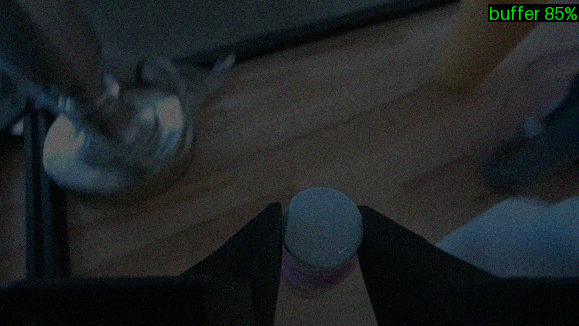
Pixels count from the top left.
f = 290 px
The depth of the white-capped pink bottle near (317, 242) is 9.0 cm.
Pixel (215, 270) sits 6.1 cm from the camera.
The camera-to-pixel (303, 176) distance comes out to 29.4 cm.
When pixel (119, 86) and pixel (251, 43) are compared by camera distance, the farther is pixel (251, 43).
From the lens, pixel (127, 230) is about 26.0 cm away.
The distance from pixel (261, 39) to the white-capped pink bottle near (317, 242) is 34.4 cm.
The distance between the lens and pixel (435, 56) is 39.7 cm.
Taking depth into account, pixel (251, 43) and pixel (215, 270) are 36.0 cm apart.
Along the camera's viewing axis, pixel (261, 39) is 37.6 cm out.
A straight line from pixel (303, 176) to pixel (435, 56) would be 26.4 cm long.
